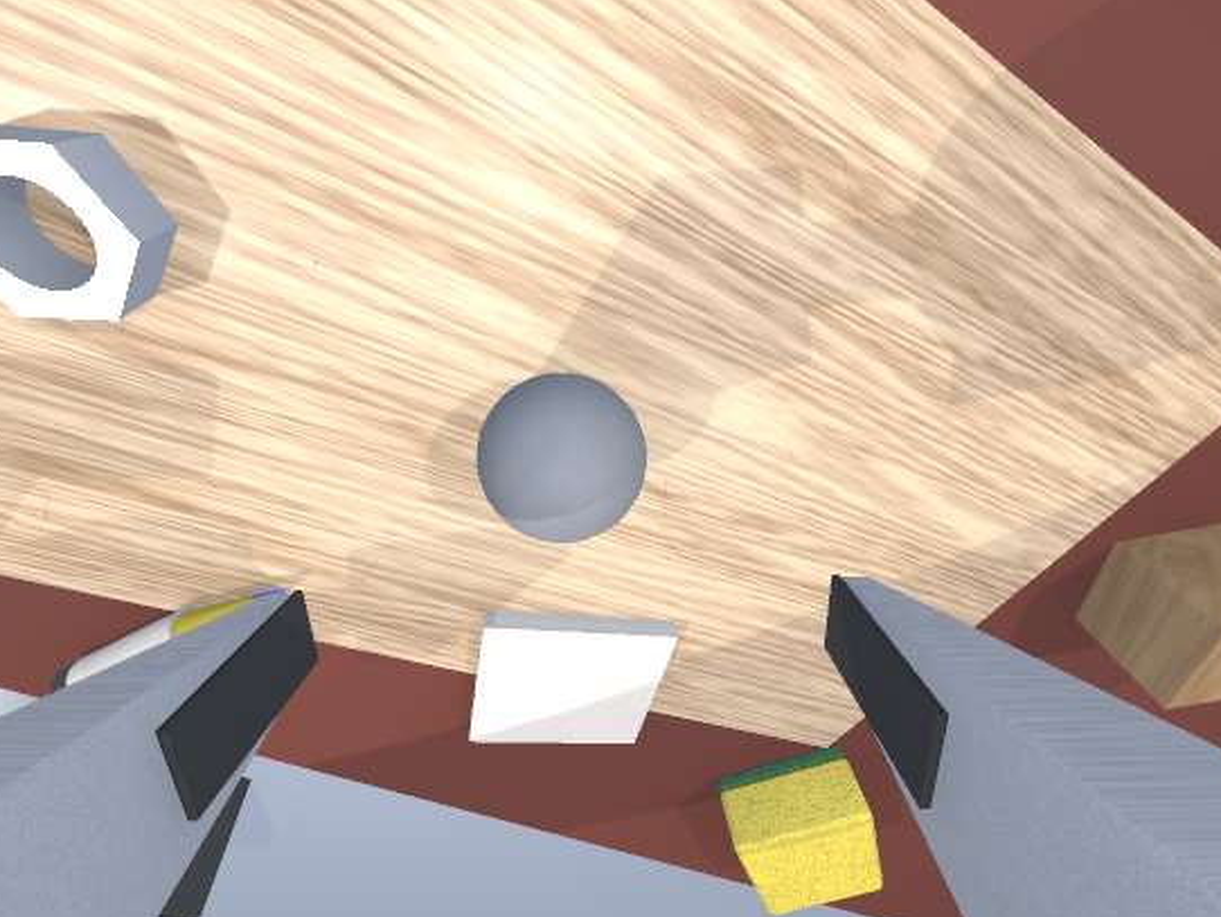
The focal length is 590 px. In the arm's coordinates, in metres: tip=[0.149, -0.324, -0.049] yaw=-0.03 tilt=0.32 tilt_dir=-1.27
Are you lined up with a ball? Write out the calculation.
Ball: pixel (562, 458)
Spot straight below the gripper: (557, 520)
Error right in the picture ≈ 0.003 m
Error up in the picture ≈ 0.015 m
Picture right, in the arm's axes = (cos(yaw), sin(yaw)) = (cos(-0.03), sin(-0.03)) = (1.000, -0.030)
Picture up, in the arm's axes = (-sin(yaw), cos(yaw)) = (0.030, 1.000)
Move = error right · picture right + error up · picture up = 0.003 · (1.000, -0.030) + 0.015 · (0.030, 1.000) = (0.003, 0.015) m
Goal = tip + move = (0.149, -0.324) + (0.003, 0.015) = (0.152, -0.309) m
Distance to move = √(0.003² + 0.015²) = 0.015 m
Lined up (within 0.02 m)? 0.015 < 0.02, so yes
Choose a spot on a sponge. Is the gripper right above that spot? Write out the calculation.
Sponge: pixel (803, 830)
Spot straight below the gripper: (557, 520)
Error right in the picture ≈ 0.095 m
Error up in the picture ≈ -0.205 m
Picture right, in the arm's axes = (cos(yaw), sin(yaw)) = (cos(-0.03), sin(-0.03)) = (1.000, -0.030)
Picture up, in the arm's axes = (-sin(yaw), cos(yaw)) = (0.030, 1.000)
Move = error right · picture right + error up · picture up = 0.095 · (1.000, -0.030) + (-0.205) · (0.030, 1.000) = (0.089, -0.208) m
Goal = tip + move = (0.149, -0.324) + (0.089, -0.208) = (0.238, -0.532) m
Distance to move = √(0.089² + (-0.208)²) = 0.226 m
Lined up (within 0.02 m)? 0.226 ≥ 0.02, so no
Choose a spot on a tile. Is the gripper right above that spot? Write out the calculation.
Tile: pixel (566, 677)
Spot straight below the gripper: (557, 520)
Error right in the picture ≈ -0.004 m
Error up in the picture ≈ -0.105 m
Picture right, in the arm's axes = (cos(yaw), sin(yaw)) = (cos(-0.03), sin(-0.03)) = (1.000, -0.030)
Picture up, in the arm's axes = (-sin(yaw), cos(yaw)) = (0.030, 1.000)
Move = error right · picture right + error up · picture up = -0.004 · (1.000, -0.030) + (-0.105) · (0.030, 1.000) = (-0.007, -0.105) m
Goal = tip + move = (0.149, -0.324) + (-0.007, -0.105) = (0.142, -0.429) m
Distance to move = √((-0.007)² + (-0.105)²) = 0.105 m
Lined up (within 0.02 m)? 0.105 ≥ 0.02, so no
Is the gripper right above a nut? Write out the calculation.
Nut: pixel (14, 239)
Spot straight below the gripper: (557, 520)
Error right in the picture ≈ -0.104 m
Error up in the picture ≈ 0.061 m
Picture right, in the arm's axes = (cos(yaw), sin(yaw)) = (cos(-0.03), sin(-0.03)) = (1.000, -0.030)
Picture up, in the arm's axes = (-sin(yaw), cos(yaw)) = (0.030, 1.000)
Move = error right · picture right + error up · picture up = -0.104 · (1.000, -0.030) + 0.061 · (0.030, 1.000) = (-0.102, 0.064) m
Goal = tip + move = (0.149, -0.324) + (-0.102, 0.064) = (0.047, -0.260) m
Distance to move = √((-0.102)² + 0.064²) = 0.120 m
Lined up (within 0.02 m)? 0.120 ≥ 0.02, so no
